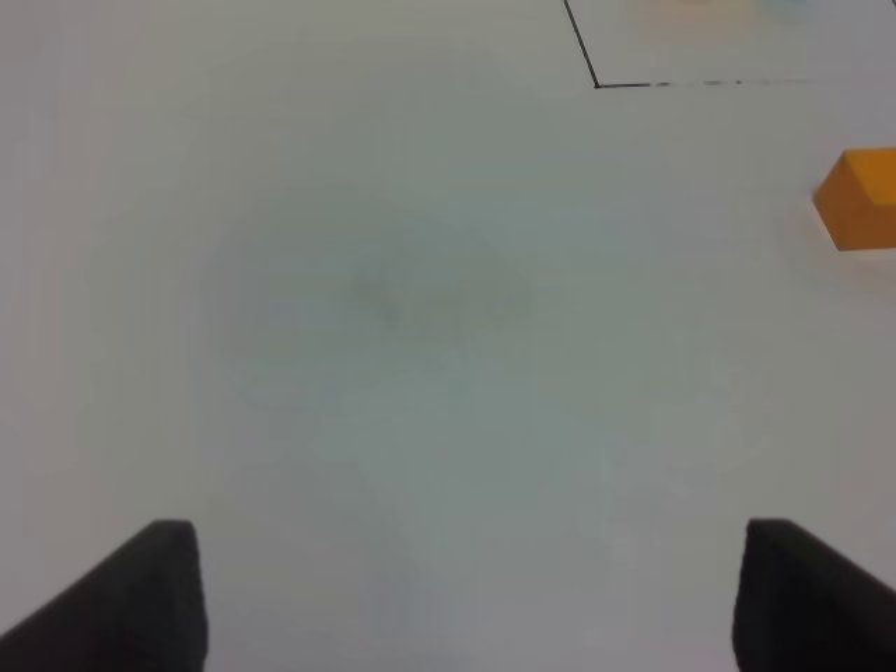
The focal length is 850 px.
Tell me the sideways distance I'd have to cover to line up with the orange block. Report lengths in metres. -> 0.201 right
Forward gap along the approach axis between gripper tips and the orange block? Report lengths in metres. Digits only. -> 0.324
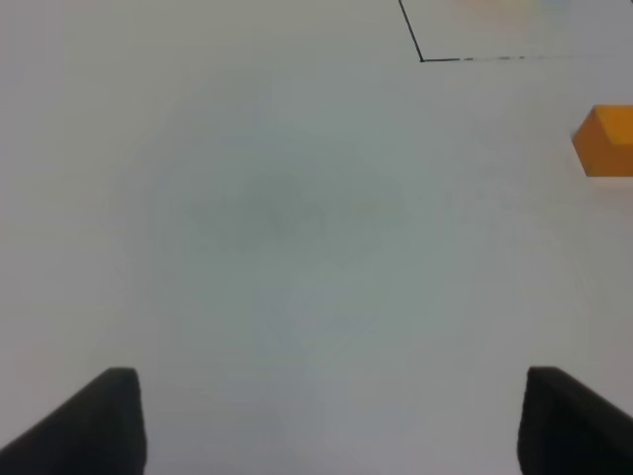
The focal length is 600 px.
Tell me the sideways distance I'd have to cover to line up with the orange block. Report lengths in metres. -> 0.201 right
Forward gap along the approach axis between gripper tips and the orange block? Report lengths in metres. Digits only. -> 0.324
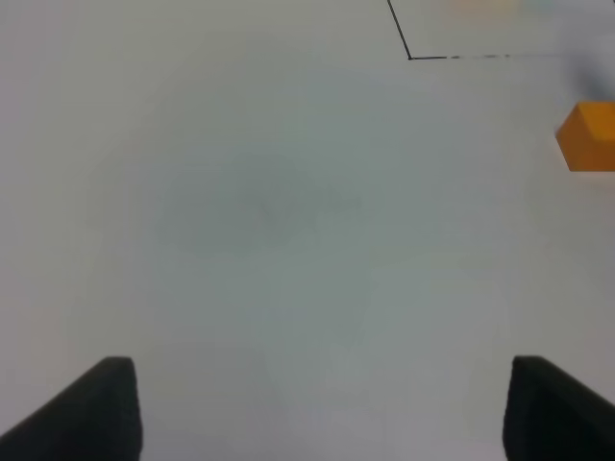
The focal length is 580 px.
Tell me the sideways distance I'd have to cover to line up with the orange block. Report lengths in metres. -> 0.201 right
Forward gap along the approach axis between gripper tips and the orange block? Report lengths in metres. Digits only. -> 0.325
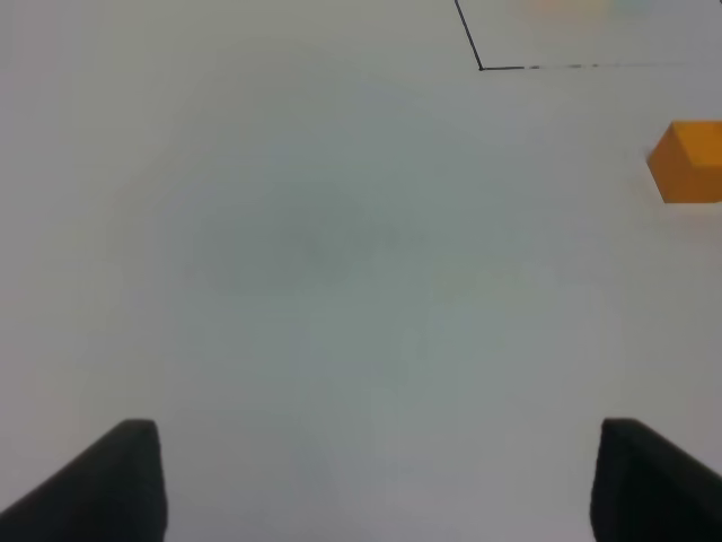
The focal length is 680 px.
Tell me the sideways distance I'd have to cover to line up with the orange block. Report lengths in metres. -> 0.200 right
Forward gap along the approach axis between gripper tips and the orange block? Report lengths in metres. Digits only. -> 0.327
